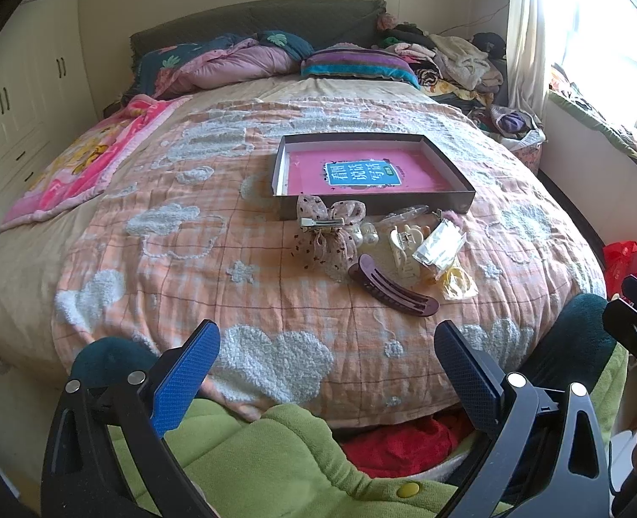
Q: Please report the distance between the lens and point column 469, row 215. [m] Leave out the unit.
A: 0.367
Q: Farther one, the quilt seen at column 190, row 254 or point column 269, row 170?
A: point column 269, row 170
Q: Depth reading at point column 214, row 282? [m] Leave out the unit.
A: 0.293
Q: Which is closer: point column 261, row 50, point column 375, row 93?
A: point column 375, row 93
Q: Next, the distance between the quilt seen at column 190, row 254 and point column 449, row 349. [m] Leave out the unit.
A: 0.319
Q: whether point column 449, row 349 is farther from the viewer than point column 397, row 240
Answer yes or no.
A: No
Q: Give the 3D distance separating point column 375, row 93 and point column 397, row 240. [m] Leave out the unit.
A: 0.893
